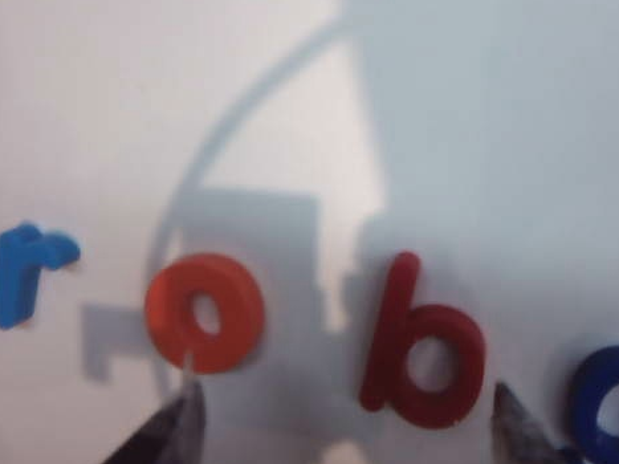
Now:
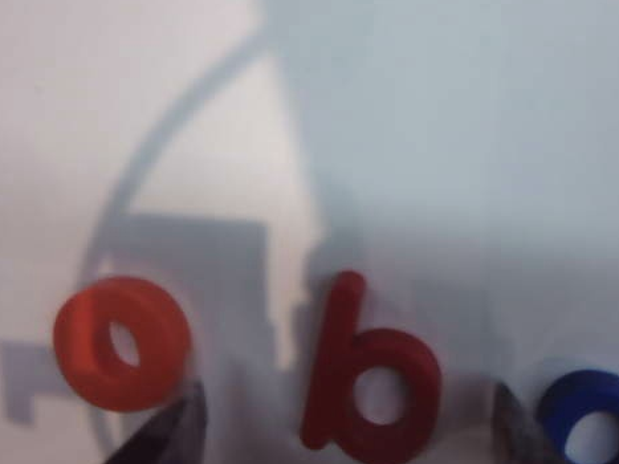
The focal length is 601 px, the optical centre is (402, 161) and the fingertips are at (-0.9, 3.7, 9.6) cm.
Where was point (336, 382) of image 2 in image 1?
[392, 351]
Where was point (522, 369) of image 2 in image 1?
[560, 343]
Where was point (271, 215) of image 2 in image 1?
[342, 196]
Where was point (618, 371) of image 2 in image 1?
out of view
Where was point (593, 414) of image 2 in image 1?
out of view
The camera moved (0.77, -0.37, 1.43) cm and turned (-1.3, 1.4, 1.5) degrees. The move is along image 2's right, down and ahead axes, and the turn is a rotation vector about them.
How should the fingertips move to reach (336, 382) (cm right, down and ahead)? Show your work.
In image 1: (392, 351)
Lens distortion: small
Without the rotation = (392, 351) rotated by (1.3, -1.4, -1.5) degrees = (382, 337)
Parallax in x = 382 - 336 = 46 px
Pixels from centre = 382 - 402 = -20 px
Depth = (focal length · move right - pixels from centre · move ahead) / parallax = (601 · 0.77 - (-20) · 1.43) / 46 = (462.77 - (-28.6)) / 46 = 491.37 / 46 = 10.7 cm
Right of the camera = (x - centre x) · depth / focal length = (336 - 402) · 10.7 / 601 = -1.2 cm
Down from the camera = (y - centre y) · depth / focal length = (382 - 161) · 10.7 / 601 = 3.9 cm
Offset = (right, down, depth) - fingertips = (-1.2, 3.9, 10.7) - (-0.9, 3.7, 9.6) = (-0.3, 0.2, 1.1) cm
Would closing now pinch that exact spot? maybe
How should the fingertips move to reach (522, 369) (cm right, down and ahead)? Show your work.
In image 1: (560, 343)
Lens distortion: small
Without the rotation = (560, 343) rotated by (1.3, -1.4, -1.5) degrees = (548, 323)
Parallax in y = 323 - 369 = -46 px
Pixels from centre = 323 - 161 = 162 px
Depth = (focal length · move down - pixels from centre · move ahead) / parallax = (601 · (-0.37) - 162 · 1.43) / (-46) = (-222.37 - 231.66) / (-46) = -454.03 / (-46) = 9.9 cm
Right of the camera = (x - centre x) · depth / focal length = (522 - 402) · 9.9 / 601 = 2.0 cm
Down from the camera = (y - centre y) · depth / focal length = (369 - 161) · 9.9 / 601 = 3.4 cm
Offset = (right, down, depth) - fingertips = (2.0, 3.4, 9.9) - (-0.9, 3.7, 9.6) = (2.9, -0.3, 0.3) cm
Would closing now pinch that exact spot? maybe
